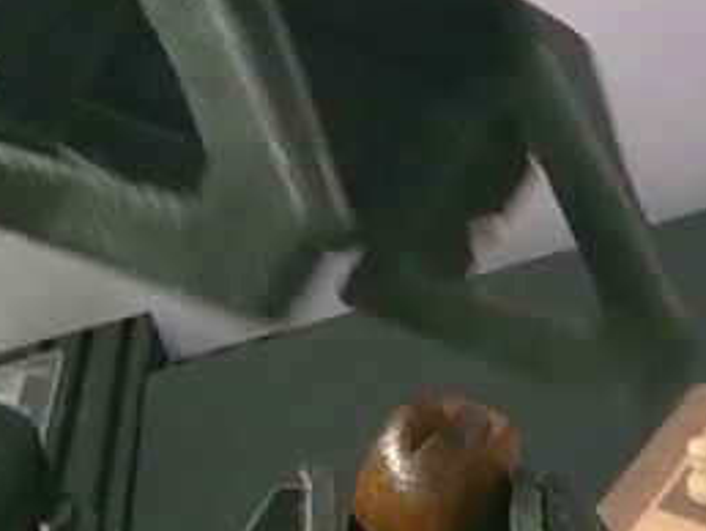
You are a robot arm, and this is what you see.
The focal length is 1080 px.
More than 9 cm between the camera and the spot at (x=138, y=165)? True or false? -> true
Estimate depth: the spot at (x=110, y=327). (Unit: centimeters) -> 77.3 cm
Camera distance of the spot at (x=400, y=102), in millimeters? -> 194 mm
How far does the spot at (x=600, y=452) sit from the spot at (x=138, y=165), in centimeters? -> 41.4 cm
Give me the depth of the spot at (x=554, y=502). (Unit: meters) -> 0.085 m
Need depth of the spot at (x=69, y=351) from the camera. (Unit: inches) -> 29.8 in
